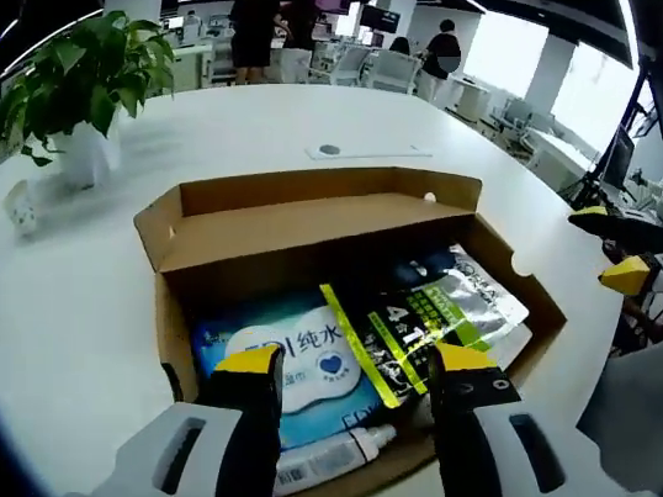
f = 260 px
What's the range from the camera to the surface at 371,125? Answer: 24.3 inches from the camera.
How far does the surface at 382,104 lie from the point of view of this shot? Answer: Somewhere near 31.5 inches.
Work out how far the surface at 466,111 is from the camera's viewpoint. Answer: Depth: 151.8 inches.
